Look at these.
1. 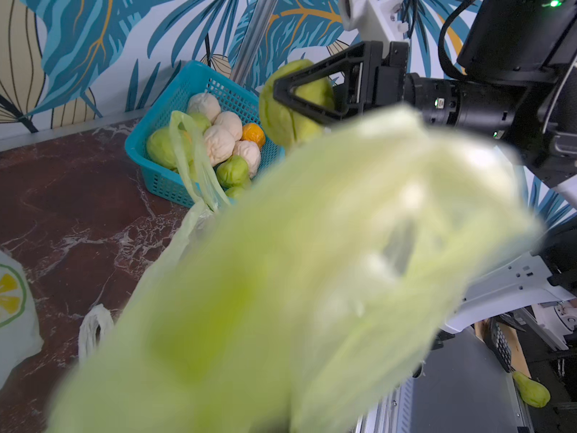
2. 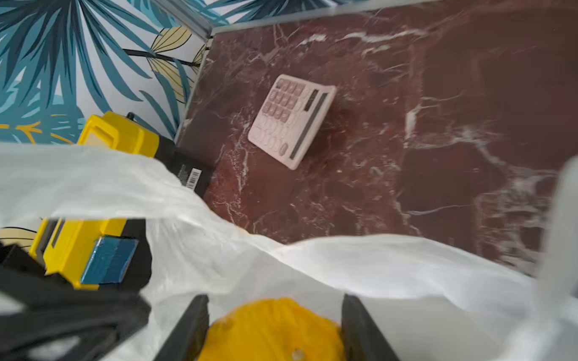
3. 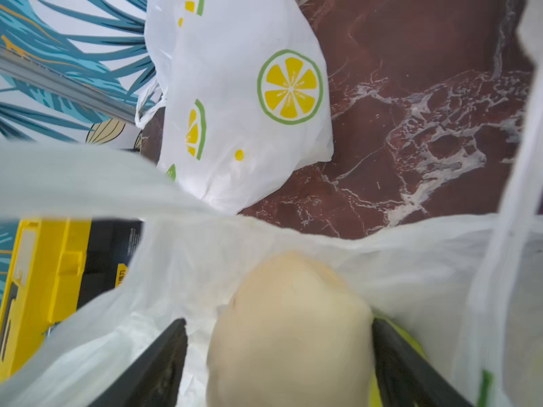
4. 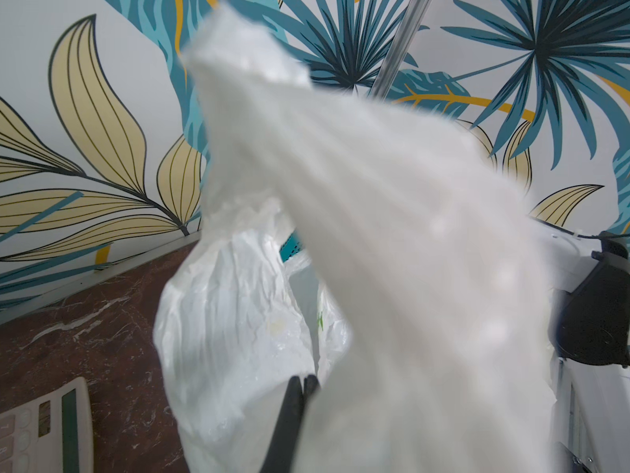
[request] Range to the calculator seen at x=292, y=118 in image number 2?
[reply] 419 mm
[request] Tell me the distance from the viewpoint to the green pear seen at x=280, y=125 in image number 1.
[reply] 218 mm
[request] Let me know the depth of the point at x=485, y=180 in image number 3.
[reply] 190 mm
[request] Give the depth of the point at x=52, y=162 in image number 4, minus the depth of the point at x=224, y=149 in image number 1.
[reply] -230 mm
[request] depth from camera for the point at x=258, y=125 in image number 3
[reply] 240 mm
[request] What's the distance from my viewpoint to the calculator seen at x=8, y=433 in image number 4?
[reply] 273 mm
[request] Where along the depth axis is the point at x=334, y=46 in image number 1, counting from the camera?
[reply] 638 mm
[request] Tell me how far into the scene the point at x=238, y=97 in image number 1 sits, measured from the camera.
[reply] 629 mm
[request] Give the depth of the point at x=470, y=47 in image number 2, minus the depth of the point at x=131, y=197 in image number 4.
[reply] -78 mm
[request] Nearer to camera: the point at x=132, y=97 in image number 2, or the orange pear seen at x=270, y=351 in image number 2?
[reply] the orange pear seen at x=270, y=351 in image number 2
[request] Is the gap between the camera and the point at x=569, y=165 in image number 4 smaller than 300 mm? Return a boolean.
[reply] false
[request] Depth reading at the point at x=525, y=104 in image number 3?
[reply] 182 mm
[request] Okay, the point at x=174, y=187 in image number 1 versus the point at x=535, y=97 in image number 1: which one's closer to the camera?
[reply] the point at x=535, y=97 in image number 1
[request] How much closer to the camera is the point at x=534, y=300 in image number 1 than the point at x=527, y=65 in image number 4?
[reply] 172 mm
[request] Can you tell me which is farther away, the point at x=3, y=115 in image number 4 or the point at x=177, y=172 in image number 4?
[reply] the point at x=177, y=172 in image number 4
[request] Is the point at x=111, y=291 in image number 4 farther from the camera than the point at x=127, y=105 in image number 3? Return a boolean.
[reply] false
